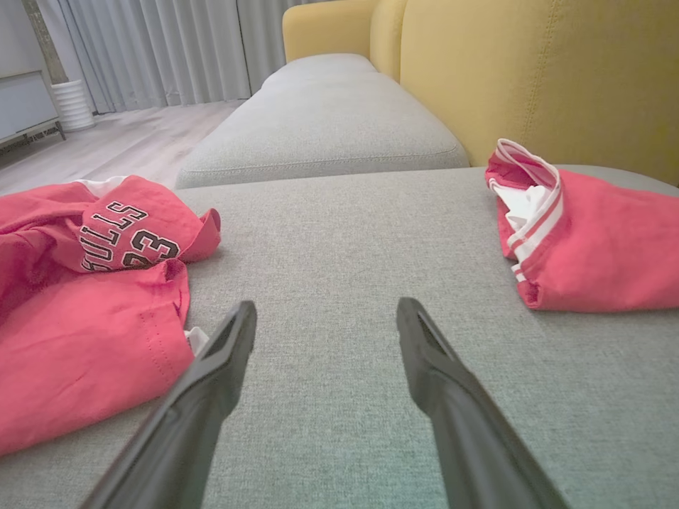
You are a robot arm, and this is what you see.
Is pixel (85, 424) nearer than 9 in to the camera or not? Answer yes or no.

Yes.

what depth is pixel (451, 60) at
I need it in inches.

32.6 in.

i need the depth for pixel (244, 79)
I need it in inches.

139.8 in.

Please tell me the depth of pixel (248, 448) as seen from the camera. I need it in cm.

14.8 cm.

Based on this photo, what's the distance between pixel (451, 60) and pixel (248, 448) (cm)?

90.5 cm.

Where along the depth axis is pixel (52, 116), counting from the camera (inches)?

100.9 in.

